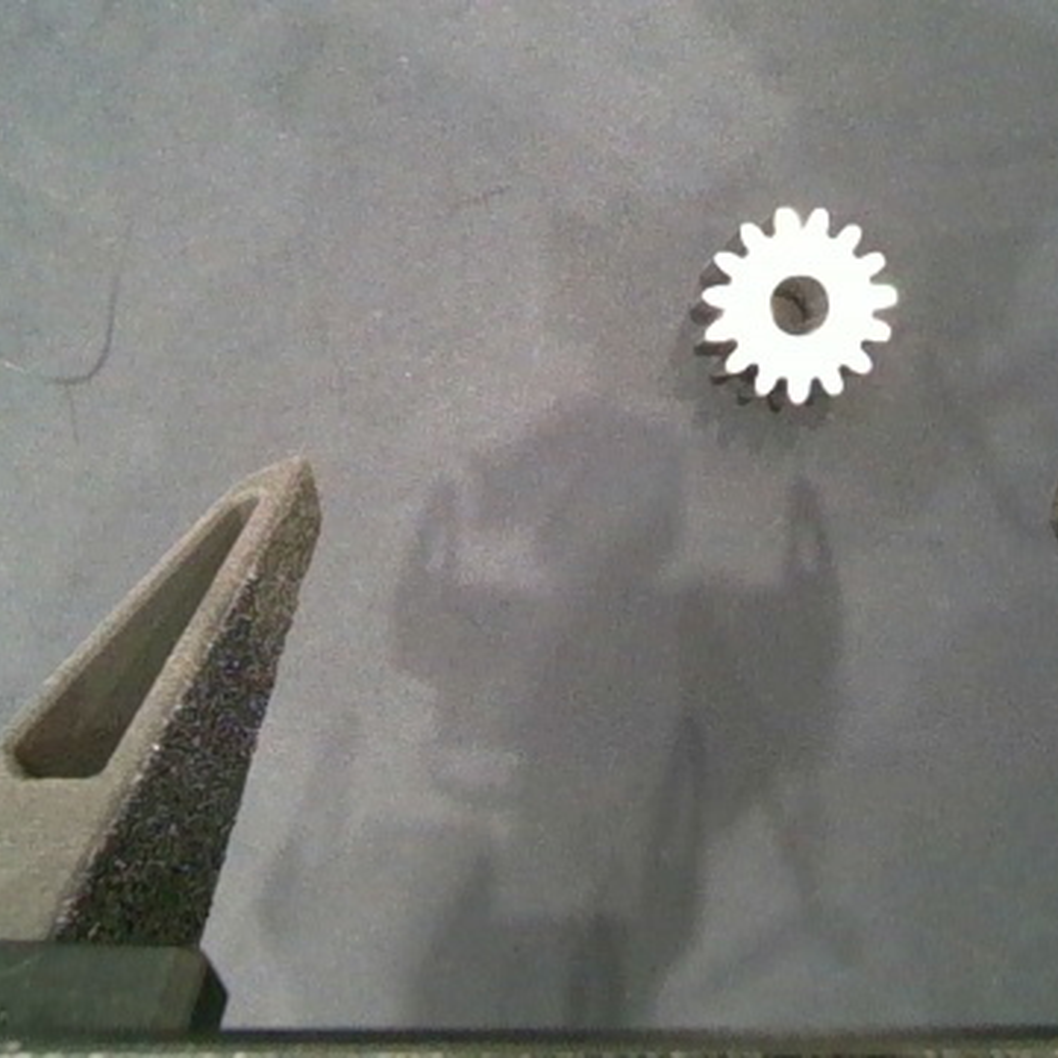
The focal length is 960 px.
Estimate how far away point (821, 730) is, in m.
0.290
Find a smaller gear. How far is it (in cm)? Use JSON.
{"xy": [797, 304], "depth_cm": 27.2}
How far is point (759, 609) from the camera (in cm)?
28.6
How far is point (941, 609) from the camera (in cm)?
28.7
